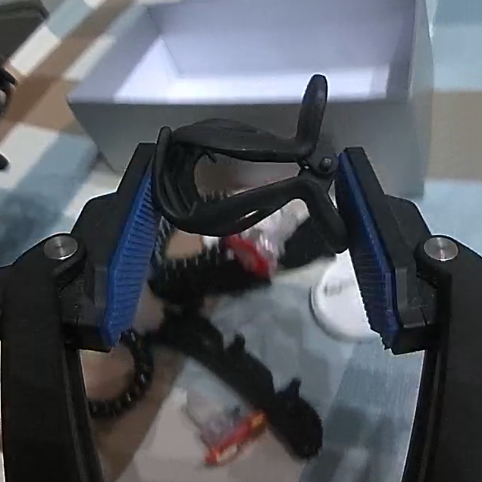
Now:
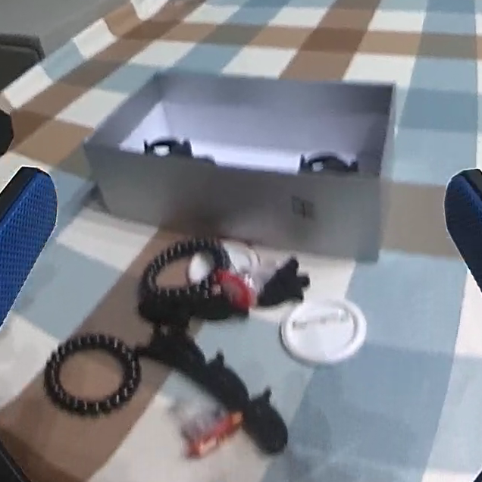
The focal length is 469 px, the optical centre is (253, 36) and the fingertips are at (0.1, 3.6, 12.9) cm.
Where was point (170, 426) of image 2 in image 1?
[187, 428]
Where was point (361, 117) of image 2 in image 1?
[387, 21]
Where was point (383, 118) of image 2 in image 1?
[414, 16]
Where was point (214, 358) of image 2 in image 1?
[232, 341]
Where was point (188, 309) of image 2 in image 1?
[199, 283]
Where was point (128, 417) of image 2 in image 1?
[142, 419]
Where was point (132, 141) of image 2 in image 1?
[130, 88]
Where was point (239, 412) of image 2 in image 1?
[260, 412]
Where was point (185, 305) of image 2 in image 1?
[195, 278]
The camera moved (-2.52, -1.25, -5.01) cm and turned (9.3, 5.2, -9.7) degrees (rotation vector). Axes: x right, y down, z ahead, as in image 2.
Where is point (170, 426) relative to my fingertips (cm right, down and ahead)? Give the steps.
Match in image 1: (187, 428)
Lens distortion: noticeable, but triangulation still works here
With the camera's turn undone = (187, 428) rotated by (-9.3, -5.2, 9.7) degrees = (41, 567)
Disparity in y = 567 - 426 = 141 px
Pixels from centre = 567 - 36 = 531 px
Depth = (focal length * move down - pixels from centre * move ahead) / disparity = (469 * (-1.25) - 531 * (-5.01)) / 141 = (-586.25 - (-2660.31)) / 141 = 2074.06 / 141 = 14.7 cm
Right of the camera ~ -3.6 cm
Down from the camera ~ 16.8 cm
Offset = (right, down, depth) - fingertips = (-3.6, 16.8, 14.7) - (0.1, 3.6, 12.9) = (-3.7, 13.2, 1.8) cm
Between the fingers? no
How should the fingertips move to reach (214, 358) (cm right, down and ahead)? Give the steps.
Match in image 1: (232, 341)
Lens distortion: noticeable, but triangulation still works here
With the camera's turn undone = (232, 341) rotated by (-9.3, -5.2, 9.7) degrees = (117, 455)
Disparity in x = 117 - 214 = -97 px
Pixels from centre = 117 - 253 = -136 px
Depth = (focal length * move right - pixels from centre * move ahead) / disparity = (469 * (-2.52) - (-136) * (-5.01)) / (-97) = (-1181.88 - 681.36) / (-97) = -1863.24 / (-97) = 19.2 cm
Right of the camera ~ -2.0 cm
Down from the camera ~ 16.0 cm
Offset = (right, down, depth) - fingertips = (-2.0, 16.0, 19.2) - (0.1, 3.6, 12.9) = (-2.1, 12.4, 6.3) cm
Between the fingers? no
